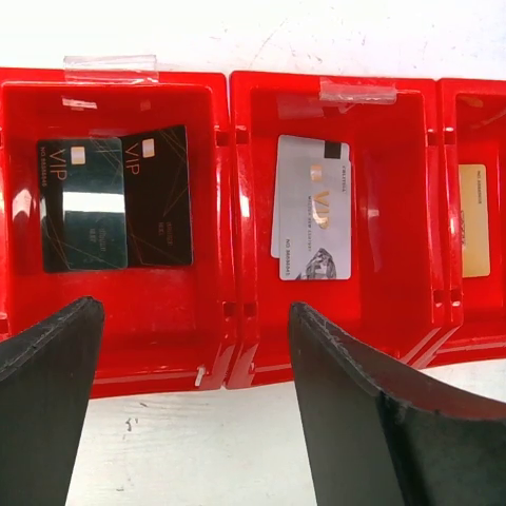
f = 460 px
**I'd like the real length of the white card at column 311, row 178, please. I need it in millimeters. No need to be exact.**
about 88 mm

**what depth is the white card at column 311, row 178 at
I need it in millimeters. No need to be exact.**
about 327 mm

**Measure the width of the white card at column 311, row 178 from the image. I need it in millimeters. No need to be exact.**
about 55 mm

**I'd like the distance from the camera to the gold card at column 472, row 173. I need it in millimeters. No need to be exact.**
about 347 mm

